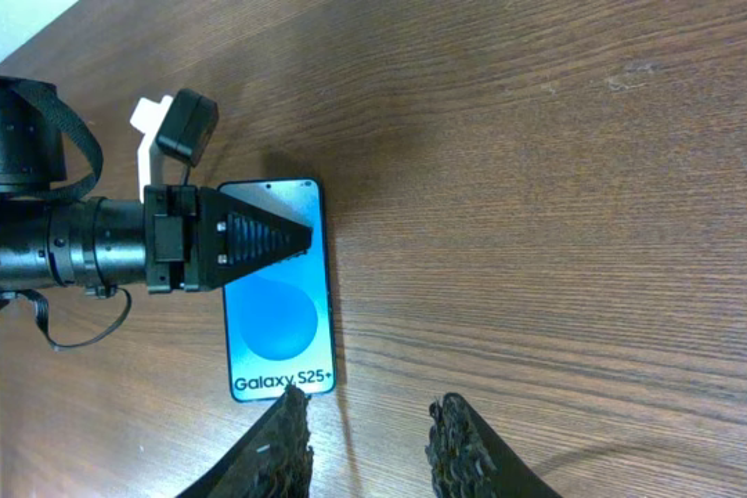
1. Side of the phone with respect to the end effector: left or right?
For the phone, it's left.
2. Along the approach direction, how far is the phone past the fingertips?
Looks like 20.7 cm.
